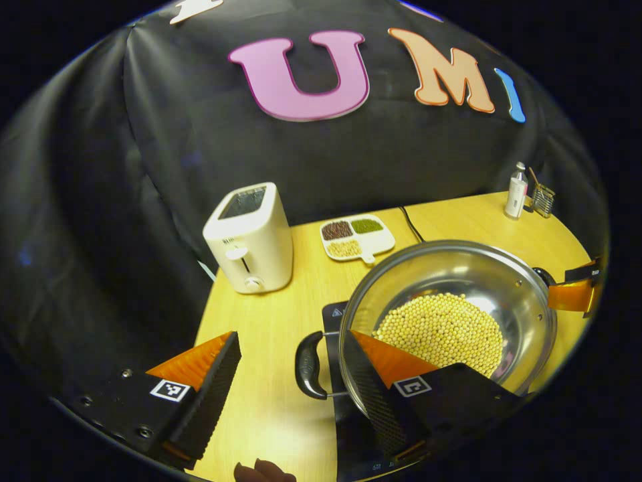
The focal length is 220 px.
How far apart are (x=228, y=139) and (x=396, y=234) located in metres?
0.476

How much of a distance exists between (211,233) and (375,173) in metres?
0.423

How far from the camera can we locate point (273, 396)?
21.7 centimetres

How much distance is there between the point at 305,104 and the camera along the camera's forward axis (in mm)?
384

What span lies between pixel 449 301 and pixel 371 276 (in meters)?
0.134

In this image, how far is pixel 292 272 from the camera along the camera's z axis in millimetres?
431

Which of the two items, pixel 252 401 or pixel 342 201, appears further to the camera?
pixel 342 201

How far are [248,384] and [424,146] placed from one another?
26.83 inches

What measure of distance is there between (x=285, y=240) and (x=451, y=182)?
0.530 metres

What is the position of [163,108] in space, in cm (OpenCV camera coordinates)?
(-36.7, -38.3, 31.8)

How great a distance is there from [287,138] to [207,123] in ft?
0.662

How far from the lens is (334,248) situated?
1.520 ft

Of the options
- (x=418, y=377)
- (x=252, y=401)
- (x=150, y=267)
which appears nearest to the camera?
(x=418, y=377)

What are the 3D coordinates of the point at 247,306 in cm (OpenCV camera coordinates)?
(-13.5, 14.0, 36.7)

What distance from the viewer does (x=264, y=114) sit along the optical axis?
1.284 ft

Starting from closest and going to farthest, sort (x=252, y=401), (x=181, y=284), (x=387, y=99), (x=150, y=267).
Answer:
1. (x=252, y=401)
2. (x=387, y=99)
3. (x=150, y=267)
4. (x=181, y=284)

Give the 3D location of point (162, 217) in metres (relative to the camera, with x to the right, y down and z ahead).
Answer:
(-0.426, -0.078, 0.462)

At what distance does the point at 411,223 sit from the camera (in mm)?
512

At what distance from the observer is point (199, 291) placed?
597mm

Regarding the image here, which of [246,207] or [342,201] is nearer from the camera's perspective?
[246,207]

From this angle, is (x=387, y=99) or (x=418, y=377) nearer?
(x=418, y=377)

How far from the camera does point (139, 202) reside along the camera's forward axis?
388 mm

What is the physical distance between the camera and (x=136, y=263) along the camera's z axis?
1.278 feet
